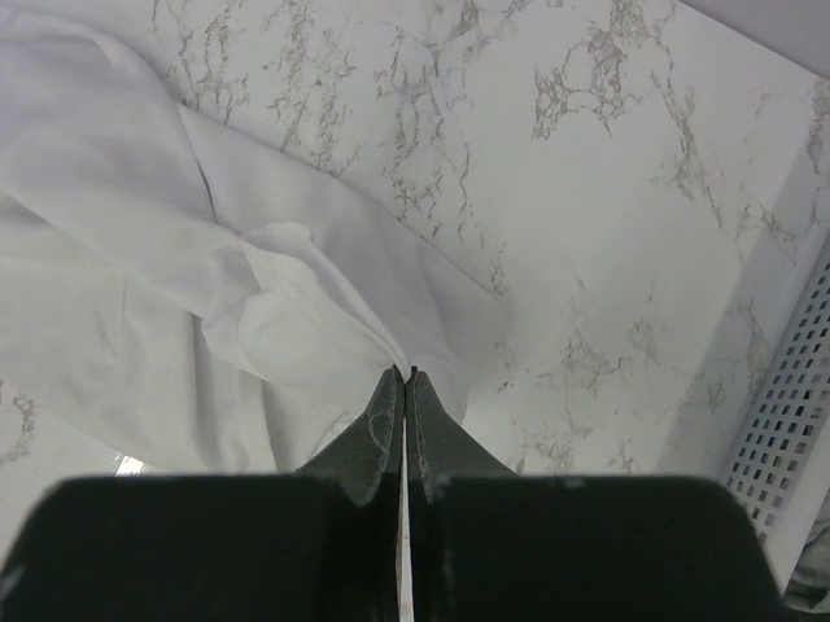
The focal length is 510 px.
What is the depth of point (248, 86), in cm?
33.7
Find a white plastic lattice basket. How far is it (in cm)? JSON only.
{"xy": [776, 472], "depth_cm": 27.7}
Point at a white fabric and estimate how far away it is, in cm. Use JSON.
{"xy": [209, 298], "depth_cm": 31.7}
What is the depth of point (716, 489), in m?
0.034
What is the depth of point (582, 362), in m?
0.342
